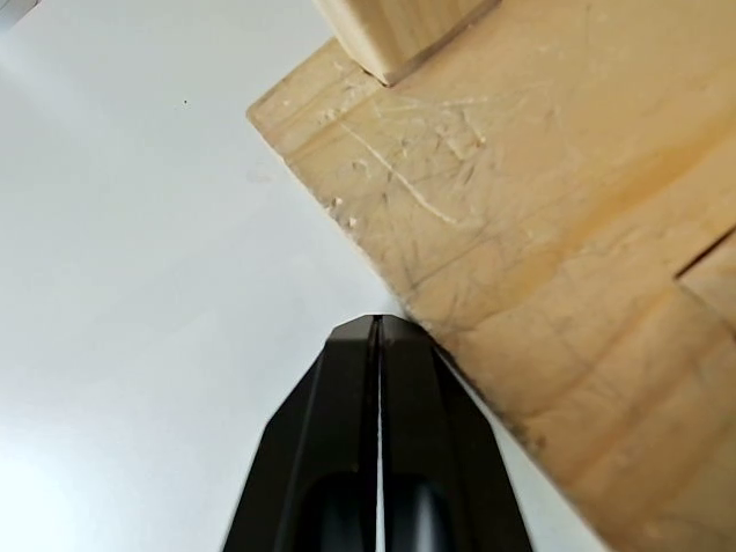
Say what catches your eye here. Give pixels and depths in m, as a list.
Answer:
- board (541,230): 0.080 m

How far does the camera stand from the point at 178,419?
0.345 ft

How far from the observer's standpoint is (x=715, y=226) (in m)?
0.07

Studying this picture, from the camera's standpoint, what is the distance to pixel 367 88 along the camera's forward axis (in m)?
0.12

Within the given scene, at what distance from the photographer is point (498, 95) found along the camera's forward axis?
9.9 centimetres

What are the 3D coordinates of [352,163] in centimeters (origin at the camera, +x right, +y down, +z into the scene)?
(-0.5, -3.3, 10.6)

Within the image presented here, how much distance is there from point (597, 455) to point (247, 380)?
90 mm

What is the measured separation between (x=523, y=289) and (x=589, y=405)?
0.03 meters

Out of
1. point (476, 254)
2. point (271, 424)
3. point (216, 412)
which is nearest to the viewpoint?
point (271, 424)

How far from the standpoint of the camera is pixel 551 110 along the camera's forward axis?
92mm

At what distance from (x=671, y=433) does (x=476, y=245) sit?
2.09 inches

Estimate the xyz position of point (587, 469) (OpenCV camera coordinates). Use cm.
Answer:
(4.2, 3.7, 6.4)

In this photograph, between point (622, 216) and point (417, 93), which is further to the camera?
point (417, 93)

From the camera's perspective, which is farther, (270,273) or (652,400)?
(270,273)

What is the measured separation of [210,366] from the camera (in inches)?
4.31

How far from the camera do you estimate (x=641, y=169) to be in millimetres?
79

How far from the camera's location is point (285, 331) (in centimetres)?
10.4

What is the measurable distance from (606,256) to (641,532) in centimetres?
5.4
